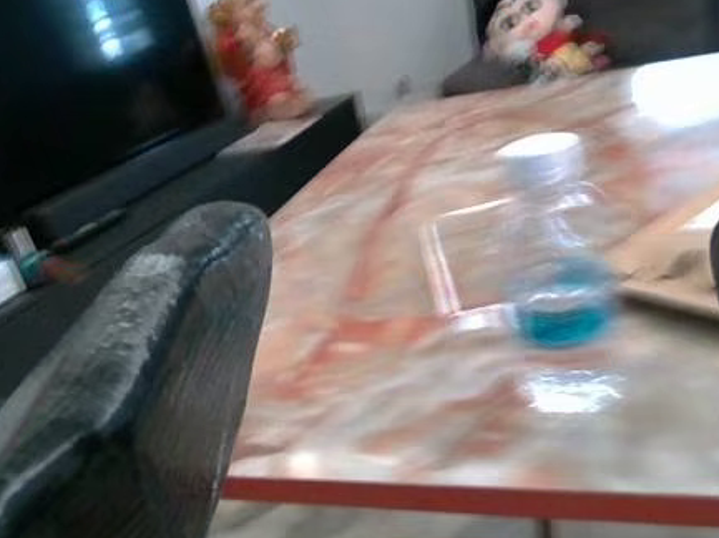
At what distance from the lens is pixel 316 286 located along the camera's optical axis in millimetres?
534

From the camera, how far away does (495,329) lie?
0.404 m

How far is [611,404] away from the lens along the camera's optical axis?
0.317 metres

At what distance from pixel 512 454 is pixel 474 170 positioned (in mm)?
458

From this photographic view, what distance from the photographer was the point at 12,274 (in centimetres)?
117.8

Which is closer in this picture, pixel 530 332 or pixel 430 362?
pixel 530 332

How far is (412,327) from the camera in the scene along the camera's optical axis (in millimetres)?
432

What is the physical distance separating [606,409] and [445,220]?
301 mm

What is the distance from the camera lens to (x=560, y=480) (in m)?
0.282

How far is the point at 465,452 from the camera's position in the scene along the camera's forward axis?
1.031 ft

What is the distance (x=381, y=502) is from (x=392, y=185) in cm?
47.2

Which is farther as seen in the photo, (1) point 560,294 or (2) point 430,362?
(2) point 430,362

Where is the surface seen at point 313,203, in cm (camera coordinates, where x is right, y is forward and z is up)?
(-5.2, 75.0, 7.3)

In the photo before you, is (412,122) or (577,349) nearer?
(577,349)

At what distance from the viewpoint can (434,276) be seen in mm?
494

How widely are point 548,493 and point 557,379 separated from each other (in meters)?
0.078

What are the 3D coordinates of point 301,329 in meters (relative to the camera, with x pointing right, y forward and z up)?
(-0.041, 0.474, -0.042)
